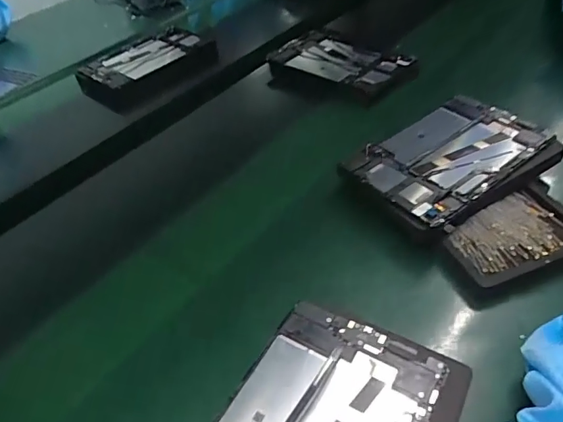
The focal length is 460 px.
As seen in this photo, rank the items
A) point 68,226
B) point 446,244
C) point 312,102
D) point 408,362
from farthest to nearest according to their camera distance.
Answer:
point 312,102 > point 68,226 > point 446,244 > point 408,362

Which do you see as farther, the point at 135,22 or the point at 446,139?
the point at 135,22

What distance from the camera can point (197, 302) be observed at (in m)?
0.525

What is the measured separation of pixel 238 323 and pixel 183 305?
0.069 meters

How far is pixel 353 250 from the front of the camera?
20.46 inches

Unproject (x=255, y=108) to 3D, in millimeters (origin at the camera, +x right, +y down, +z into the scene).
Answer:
(-47, -185, 837)

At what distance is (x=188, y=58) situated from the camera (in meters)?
0.912

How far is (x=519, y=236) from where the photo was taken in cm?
50.6

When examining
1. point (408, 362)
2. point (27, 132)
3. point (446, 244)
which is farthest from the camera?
point (27, 132)

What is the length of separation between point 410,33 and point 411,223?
521 millimetres

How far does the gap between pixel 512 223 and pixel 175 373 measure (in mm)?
401

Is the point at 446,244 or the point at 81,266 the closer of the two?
the point at 446,244

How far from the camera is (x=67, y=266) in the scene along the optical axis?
707 mm

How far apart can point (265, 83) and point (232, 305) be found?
46.3 centimetres

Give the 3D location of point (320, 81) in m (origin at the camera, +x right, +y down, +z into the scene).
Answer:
(0.067, -0.223, 0.798)

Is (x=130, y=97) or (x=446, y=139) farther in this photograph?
(x=130, y=97)

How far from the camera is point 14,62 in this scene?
3.821 feet

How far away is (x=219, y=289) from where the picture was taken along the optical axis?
0.533 meters

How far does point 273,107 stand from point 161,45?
0.291m

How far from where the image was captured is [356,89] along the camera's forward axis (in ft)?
2.471

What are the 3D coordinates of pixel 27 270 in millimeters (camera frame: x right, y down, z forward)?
(-372, 87, 678)

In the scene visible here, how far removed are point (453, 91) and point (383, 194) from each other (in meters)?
0.440

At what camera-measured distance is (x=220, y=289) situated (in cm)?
53.3
